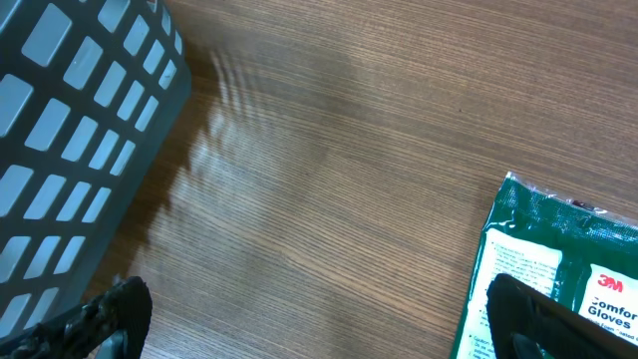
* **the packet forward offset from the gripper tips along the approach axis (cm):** 12.0
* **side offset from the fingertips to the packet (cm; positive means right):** 17.2
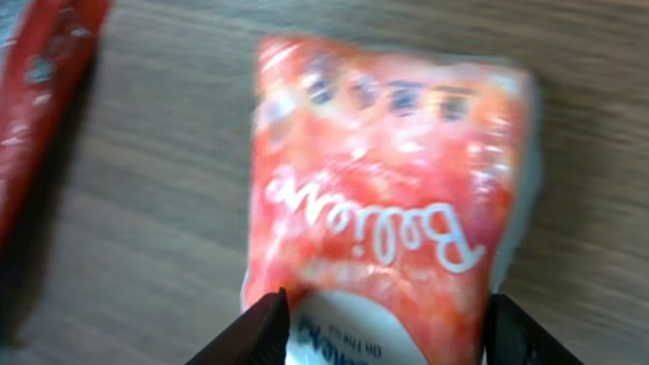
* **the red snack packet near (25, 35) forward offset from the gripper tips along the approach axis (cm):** 5.3
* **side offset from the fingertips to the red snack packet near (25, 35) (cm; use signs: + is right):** -10.1
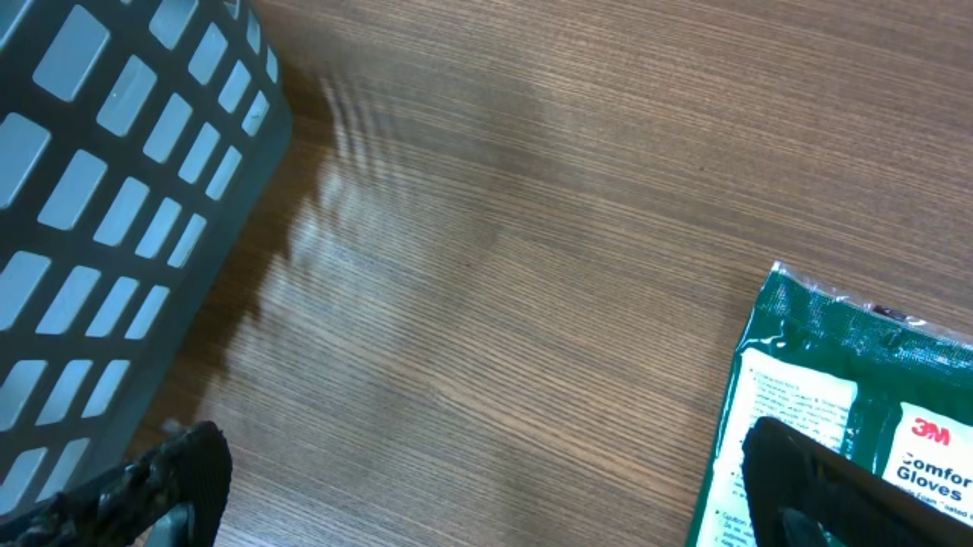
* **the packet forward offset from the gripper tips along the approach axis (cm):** 12.0
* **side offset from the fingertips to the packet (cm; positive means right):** 17.3
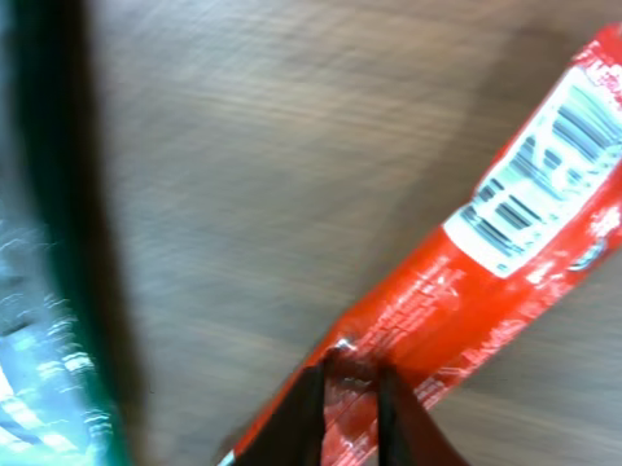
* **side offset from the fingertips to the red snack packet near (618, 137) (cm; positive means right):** 4.4
